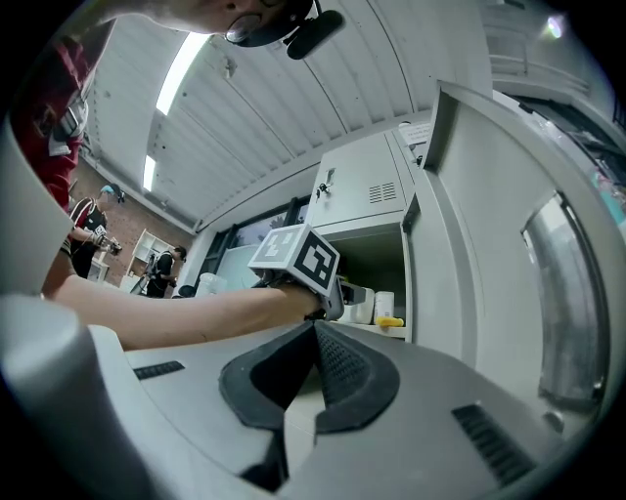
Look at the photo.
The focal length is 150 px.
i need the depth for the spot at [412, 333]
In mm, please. 191 mm
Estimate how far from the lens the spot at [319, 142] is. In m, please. 1.542 m
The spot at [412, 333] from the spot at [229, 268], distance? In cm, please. 266.6 cm
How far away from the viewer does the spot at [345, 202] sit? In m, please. 0.403 m
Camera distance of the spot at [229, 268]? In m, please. 2.310 m
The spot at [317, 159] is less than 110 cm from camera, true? no
